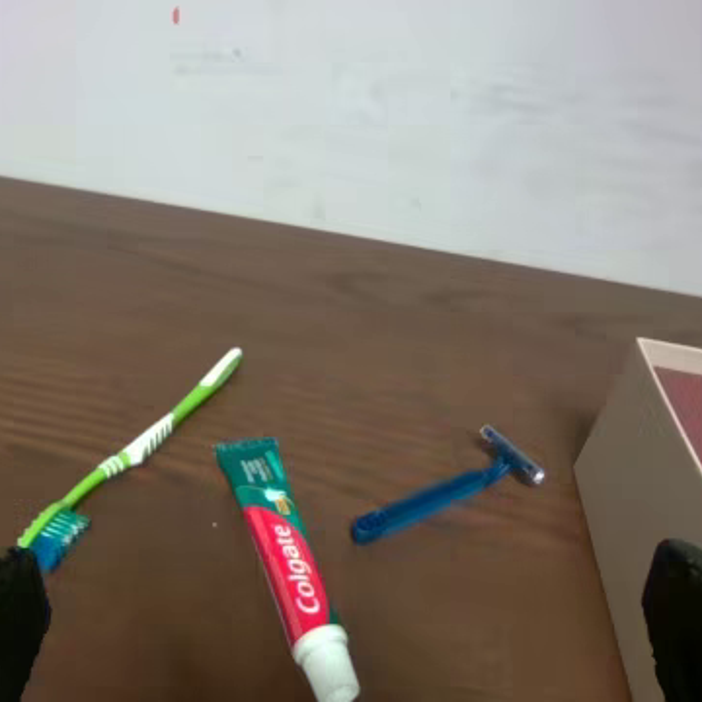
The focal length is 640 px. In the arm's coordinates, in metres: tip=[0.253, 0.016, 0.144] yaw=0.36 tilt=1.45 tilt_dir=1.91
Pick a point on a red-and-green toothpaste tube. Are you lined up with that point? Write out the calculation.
Red-and-green toothpaste tube: at (250, 459)
Going straight down, the gripper lands: below the picture
Gap right in the picture ≈ -0.018 m
Gap up in the picture ≈ 0.180 m
Picture right, in the arm's axes = (cos(yaw), sin(yaw)) = (cos(0.36), sin(0.36)) = (0.936, 0.352)
Picture up, in the arm's axes = (-sin(yaw), cos(yaw)) = (-0.352, 0.936)
Move = gap right × picture right + gap up × picture up = -0.018 × (0.936, 0.352) + 0.180 × (-0.352, 0.936) = (-0.080, 0.162) m
Target = tip + move = (0.253, 0.016) + (-0.080, 0.162) = (0.173, 0.178) m
Distance to move = √((-0.080)² + 0.162²) = 0.181 m
Lined up (within 0.02 m)? 0.181 ≥ 0.02, so no
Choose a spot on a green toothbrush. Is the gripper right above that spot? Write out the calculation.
Green toothbrush: at (59, 525)
Going straight down, the gripper lands: below the picture
Gap right in the picture ≈ -0.097 m
Gap up in the picture ≈ 0.129 m
Picture right, in the arm's axes = (cos(yaw), sin(yaw)) = (cos(0.36), sin(0.36)) = (0.936, 0.352)
Picture up, in the arm's axes = (-sin(yaw), cos(yaw)) = (-0.352, 0.936)
Move = gap right × picture right + gap up × picture up = -0.097 × (0.936, 0.352) + 0.129 × (-0.352, 0.936) = (-0.136, 0.087) m
Target = tip + move = (0.253, 0.016) + (-0.136, 0.087) = (0.117, 0.103) m
Distance to move = √((-0.136)² + 0.087²) = 0.161 m
Lined up (within 0.02 m)? 0.161 ≥ 0.02, so no
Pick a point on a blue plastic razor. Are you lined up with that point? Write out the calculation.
Blue plastic razor: at (414, 507)
Going straight down, the gripper lands: below the picture
Gap right in the picture ≈ 0.067 m
Gap up in the picture ≈ 0.164 m
Picture right, in the arm's axes = (cos(yaw), sin(yaw)) = (cos(0.36), sin(0.36)) = (0.936, 0.352)
Picture up, in the arm's axes = (-sin(yaw), cos(yaw)) = (-0.352, 0.936)
Move = gap right × picture right + gap up × picture up = 0.067 × (0.936, 0.352) + 0.164 × (-0.352, 0.936) = (0.005, 0.177) m
Target = tip + move = (0.253, 0.016) + (0.005, 0.177) = (0.258, 0.193) m
Distance to move = √(0.005² + 0.177²) = 0.177 m
Lined up (within 0.02 m)? 0.177 ≥ 0.02, so no
